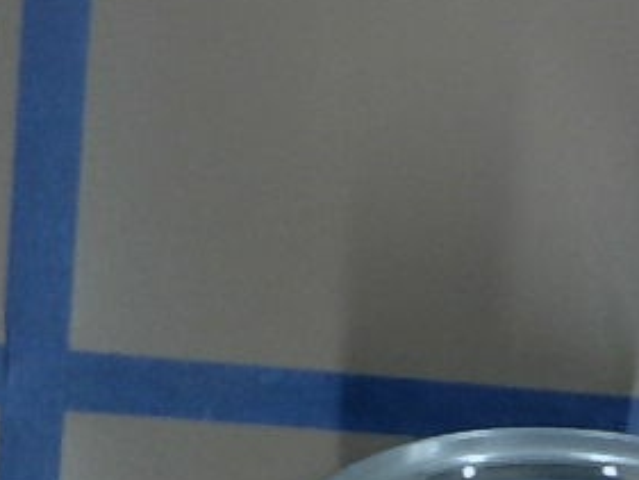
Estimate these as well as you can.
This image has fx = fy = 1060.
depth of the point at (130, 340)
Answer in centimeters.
17.6 centimeters

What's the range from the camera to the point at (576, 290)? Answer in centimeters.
17.4 centimeters

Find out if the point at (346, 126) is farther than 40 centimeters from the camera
no

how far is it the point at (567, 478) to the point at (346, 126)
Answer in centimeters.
6.9 centimeters

